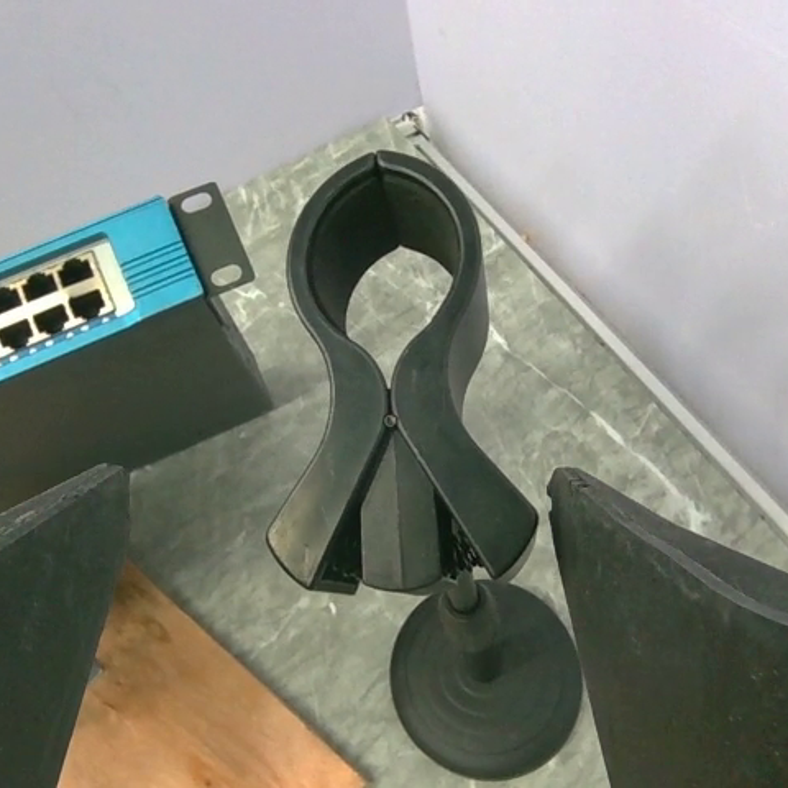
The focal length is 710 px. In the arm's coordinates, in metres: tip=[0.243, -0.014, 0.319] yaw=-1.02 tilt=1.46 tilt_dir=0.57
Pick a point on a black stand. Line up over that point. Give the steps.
Black stand: at (404, 513)
Spot straight below the gripper: (335, 480)
Error right in the picture ≈ 0.016 m
Error up in the picture ≈ -0.011 m
Picture right, in the arm's axes = (cos(yaw), sin(yaw)) = (cos(-1.02), sin(-1.02)) = (0.523, -0.852)
Picture up, in the arm's axes = (-sin(yaw), cos(yaw)) = (0.852, 0.523)
Move = error right * picture right + error up * picture up = 0.016 * (0.523, -0.852) + (-0.011) * (0.852, 0.523) = (-0.001, -0.019) m
Goal = tip + move = (0.243, -0.014) + (-0.001, -0.019) = (0.242, -0.033) m
Length of the move = sqrt((-0.001)^2 + (-0.019)^2) = 0.019 m
Lined up already (within 0.02 m)? 0.019 < 0.02, so yes
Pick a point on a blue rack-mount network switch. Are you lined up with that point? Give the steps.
Blue rack-mount network switch: at (61, 365)
Spot straight below the gripper: (335, 480)
Error right in the picture ≈ -0.122 m
Error up in the picture ≈ 0.089 m
Picture right, in the arm's axes = (cos(yaw), sin(yaw)) = (cos(-1.02), sin(-1.02)) = (0.523, -0.852)
Picture up, in the arm's axes = (-sin(yaw), cos(yaw)) = (0.852, 0.523)
Move = error right * picture right + error up * picture up = -0.122 * (0.523, -0.852) + 0.089 * (0.852, 0.523) = (0.012, 0.150) m
Goal = tip + move = (0.243, -0.014) + (0.012, 0.150) = (0.255, 0.136) m
Length of the move = sqrt(0.012^2 + 0.150^2) = 0.150 m
Lined up (within 0.02 m)? 0.150 >= 0.02, so no
